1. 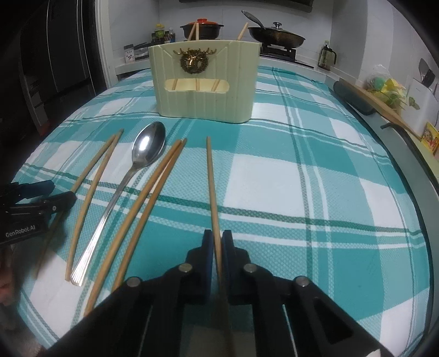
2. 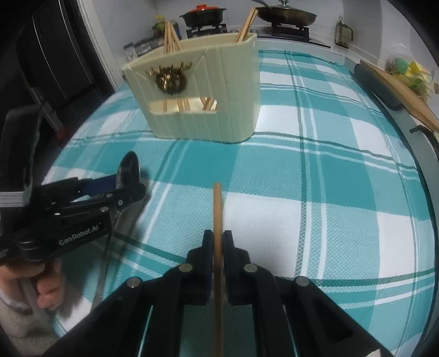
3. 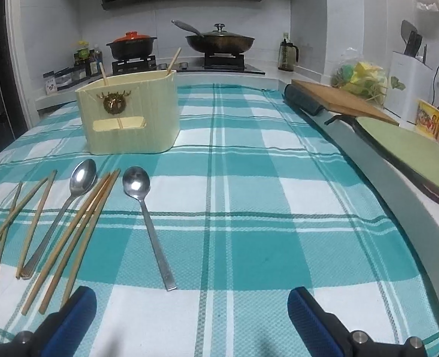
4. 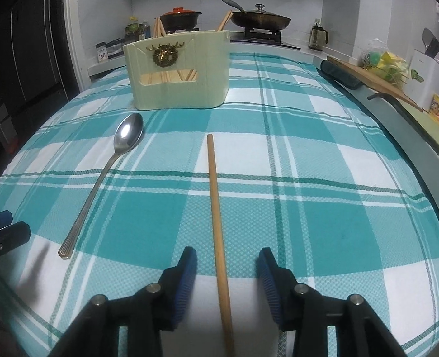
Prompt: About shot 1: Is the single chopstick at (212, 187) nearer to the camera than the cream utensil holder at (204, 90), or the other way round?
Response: single chopstick

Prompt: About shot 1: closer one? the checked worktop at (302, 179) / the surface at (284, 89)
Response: checked worktop at (302, 179)

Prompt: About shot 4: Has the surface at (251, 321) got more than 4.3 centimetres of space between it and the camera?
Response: Yes.

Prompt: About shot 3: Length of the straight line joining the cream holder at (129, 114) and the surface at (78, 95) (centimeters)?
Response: 9.7

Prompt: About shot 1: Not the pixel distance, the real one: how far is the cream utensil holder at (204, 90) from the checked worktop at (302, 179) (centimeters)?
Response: 16.9

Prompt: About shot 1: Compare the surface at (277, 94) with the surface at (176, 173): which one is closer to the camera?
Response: surface at (176, 173)

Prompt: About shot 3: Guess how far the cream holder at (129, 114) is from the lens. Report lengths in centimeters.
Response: 33.2

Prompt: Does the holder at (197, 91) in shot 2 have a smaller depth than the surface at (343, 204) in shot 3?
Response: Yes.

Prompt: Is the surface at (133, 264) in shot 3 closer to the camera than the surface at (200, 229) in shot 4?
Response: No.

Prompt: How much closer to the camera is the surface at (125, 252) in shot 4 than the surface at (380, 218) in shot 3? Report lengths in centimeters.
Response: 13.1

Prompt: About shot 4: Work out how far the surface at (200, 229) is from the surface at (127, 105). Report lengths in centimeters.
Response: 30.9

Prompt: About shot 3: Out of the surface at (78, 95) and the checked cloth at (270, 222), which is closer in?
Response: checked cloth at (270, 222)

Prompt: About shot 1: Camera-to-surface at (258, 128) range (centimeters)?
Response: 22.7

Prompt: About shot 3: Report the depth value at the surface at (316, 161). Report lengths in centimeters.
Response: 37.3

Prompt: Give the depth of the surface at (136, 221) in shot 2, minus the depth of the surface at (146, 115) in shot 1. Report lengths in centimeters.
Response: -8.8

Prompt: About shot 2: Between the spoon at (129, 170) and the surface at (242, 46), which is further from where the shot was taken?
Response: spoon at (129, 170)

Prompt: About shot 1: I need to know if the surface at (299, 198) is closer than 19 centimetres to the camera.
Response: Yes.

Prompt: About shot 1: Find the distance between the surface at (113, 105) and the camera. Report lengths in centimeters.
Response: 31.5

